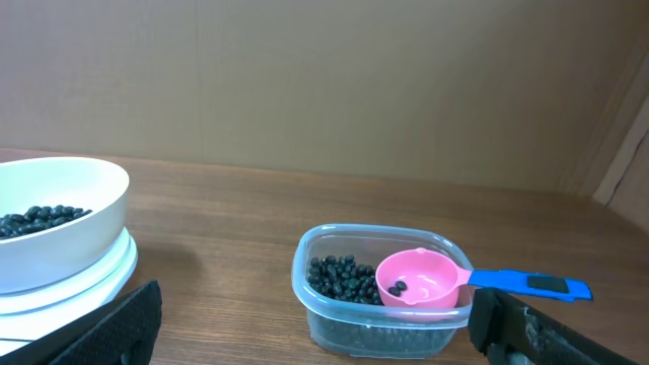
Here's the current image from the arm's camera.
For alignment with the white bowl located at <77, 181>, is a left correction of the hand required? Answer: yes
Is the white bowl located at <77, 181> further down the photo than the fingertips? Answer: no
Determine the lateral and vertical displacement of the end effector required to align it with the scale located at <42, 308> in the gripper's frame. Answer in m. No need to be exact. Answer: left 0.23 m, then down 0.14 m
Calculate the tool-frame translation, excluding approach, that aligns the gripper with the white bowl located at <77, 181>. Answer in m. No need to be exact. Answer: left 0.28 m, then down 0.08 m
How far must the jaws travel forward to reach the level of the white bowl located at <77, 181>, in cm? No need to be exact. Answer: 26 cm
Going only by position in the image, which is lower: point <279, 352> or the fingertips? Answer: point <279, 352>
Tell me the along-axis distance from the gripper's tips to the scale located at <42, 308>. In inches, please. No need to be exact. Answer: 5 in
